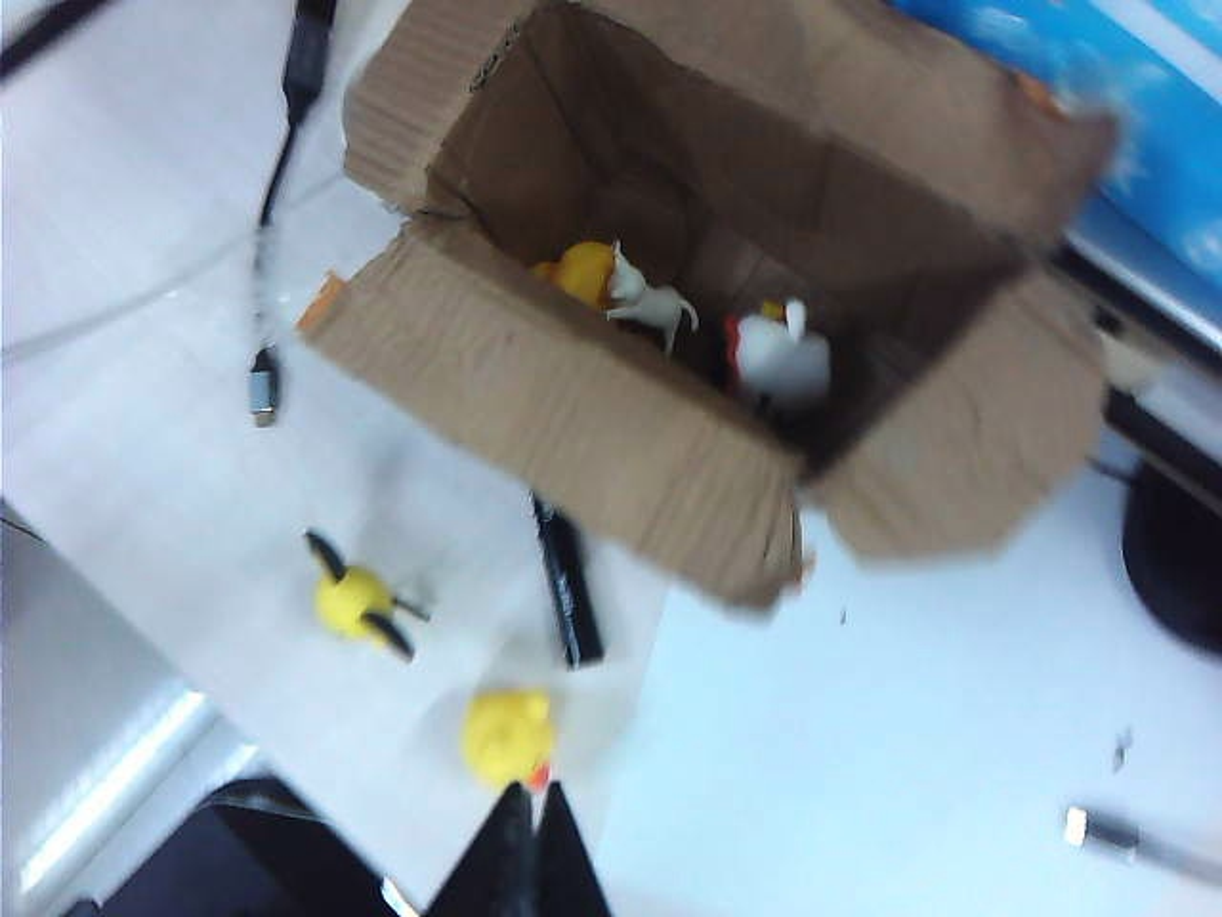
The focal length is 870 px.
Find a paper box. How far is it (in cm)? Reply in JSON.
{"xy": [821, 151], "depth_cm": 29.5}
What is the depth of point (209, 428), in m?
0.432
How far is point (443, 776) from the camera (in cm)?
38.2
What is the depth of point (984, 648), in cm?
39.4
